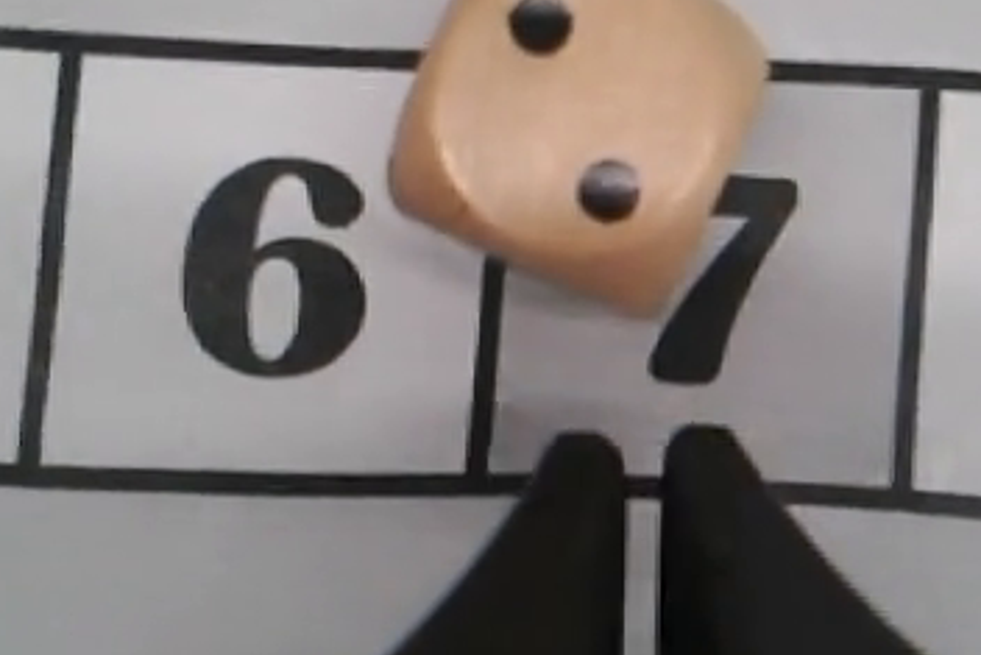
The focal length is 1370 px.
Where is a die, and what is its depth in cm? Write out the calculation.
Pixel: (586, 93)
Edges: (426, 47), (730, 174)
Size in pixels = sqrt((730 - 426)**2 + (174 - 47)**2) = 329 px
Actual size ~ 2.9 cm
Depth = focal length * actual size / size in pixels = 1370 * 2.9 / 329 = 12.1 cm
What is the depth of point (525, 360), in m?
0.15
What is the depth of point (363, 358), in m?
0.15
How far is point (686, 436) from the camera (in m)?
0.12
